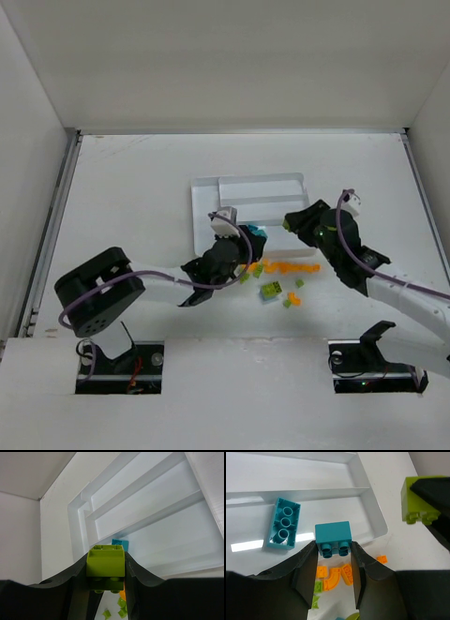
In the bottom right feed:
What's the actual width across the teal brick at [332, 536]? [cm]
3.0 cm
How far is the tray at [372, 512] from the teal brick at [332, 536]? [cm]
20.4 cm
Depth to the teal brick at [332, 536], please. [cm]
13.4 cm
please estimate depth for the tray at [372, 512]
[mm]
321 mm
